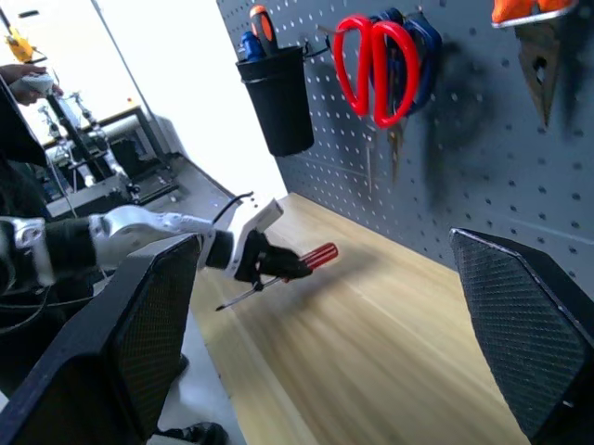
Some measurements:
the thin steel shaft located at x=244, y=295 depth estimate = 53.6 centimetres
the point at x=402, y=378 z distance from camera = 34.0 centimetres
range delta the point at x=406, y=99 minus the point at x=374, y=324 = -11.7 centimetres
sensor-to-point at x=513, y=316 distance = 7.5 centimetres
